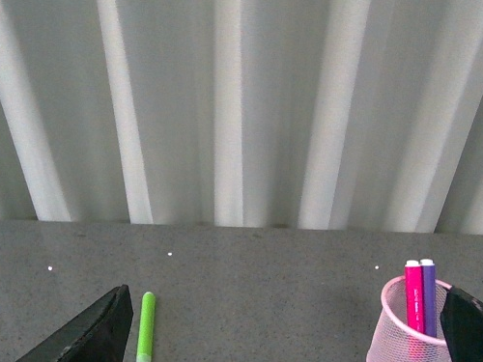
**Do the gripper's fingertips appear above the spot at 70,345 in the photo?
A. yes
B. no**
A

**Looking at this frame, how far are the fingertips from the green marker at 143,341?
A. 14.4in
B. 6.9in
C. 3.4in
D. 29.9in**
A

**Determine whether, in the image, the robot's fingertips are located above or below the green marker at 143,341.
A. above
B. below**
A

